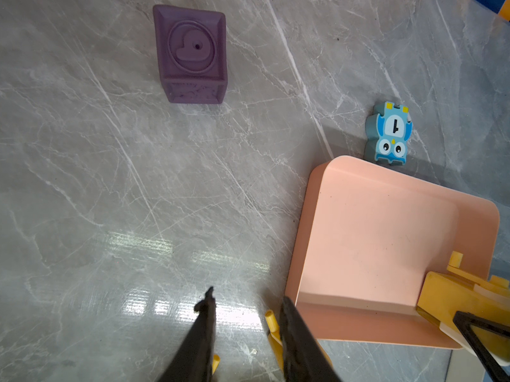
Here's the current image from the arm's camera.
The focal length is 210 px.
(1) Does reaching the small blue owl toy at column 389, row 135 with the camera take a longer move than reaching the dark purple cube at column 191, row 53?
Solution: Yes
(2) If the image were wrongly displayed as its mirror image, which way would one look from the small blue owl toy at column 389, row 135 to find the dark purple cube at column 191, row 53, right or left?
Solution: Right
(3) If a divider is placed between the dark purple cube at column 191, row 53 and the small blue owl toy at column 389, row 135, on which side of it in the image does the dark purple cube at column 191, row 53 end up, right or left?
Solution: Left
